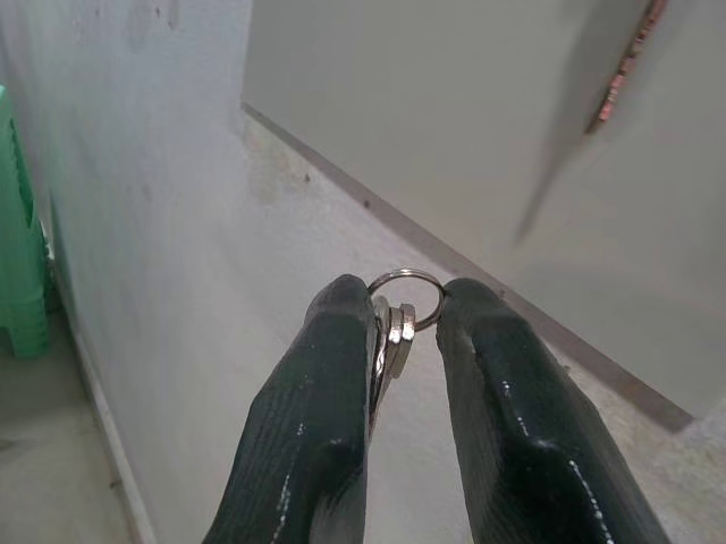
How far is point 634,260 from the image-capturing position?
0.418 ft

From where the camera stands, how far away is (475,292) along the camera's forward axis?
0.309 feet

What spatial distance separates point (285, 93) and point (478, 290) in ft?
0.663

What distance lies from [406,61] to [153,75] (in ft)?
1.125

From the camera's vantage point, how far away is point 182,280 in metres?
0.445

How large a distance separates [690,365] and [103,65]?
0.674 m

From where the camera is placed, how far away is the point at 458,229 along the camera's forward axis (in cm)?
17.4

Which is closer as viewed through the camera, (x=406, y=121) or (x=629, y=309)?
(x=629, y=309)

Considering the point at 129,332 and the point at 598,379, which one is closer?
the point at 598,379

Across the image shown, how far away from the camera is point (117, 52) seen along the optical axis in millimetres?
512

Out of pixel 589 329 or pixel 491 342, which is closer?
pixel 491 342

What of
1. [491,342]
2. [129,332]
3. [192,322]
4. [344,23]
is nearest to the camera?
[491,342]

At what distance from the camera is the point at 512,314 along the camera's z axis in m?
0.081

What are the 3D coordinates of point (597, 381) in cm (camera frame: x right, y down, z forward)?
(7.1, 3.5, 14.2)

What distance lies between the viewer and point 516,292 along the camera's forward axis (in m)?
0.157

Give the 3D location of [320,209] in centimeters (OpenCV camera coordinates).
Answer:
(-2.5, -3.3, 24.6)

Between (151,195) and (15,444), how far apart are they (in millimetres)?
755

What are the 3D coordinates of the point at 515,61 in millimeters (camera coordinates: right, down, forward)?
(47, -67, 146)

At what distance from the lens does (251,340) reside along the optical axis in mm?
337

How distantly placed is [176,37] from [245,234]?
0.186 m

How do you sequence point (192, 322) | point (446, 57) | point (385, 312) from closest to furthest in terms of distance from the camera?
point (385, 312) → point (446, 57) → point (192, 322)

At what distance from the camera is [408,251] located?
0.199 meters

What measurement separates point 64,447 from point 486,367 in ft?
3.638
